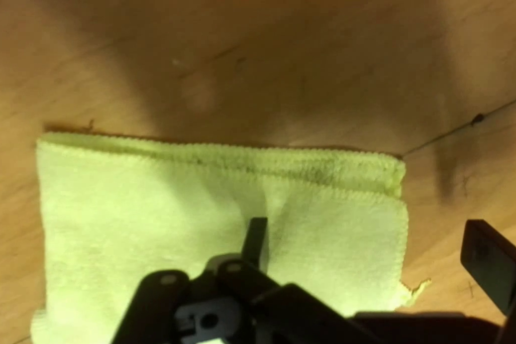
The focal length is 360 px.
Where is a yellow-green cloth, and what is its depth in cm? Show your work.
Position in the image: (151, 203)
Edges: (45, 245), (402, 256)
Apparent size = sqrt((402 - 45)^2 + (256 - 245)^2) = 357 px
Physical size: about 16.7 cm
Depth = focal length * physical size / apparent size = 360 * 16.7 / 357 = 16.8 cm
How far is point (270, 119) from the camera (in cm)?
15.4
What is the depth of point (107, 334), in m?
0.19
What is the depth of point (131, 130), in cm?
14.9
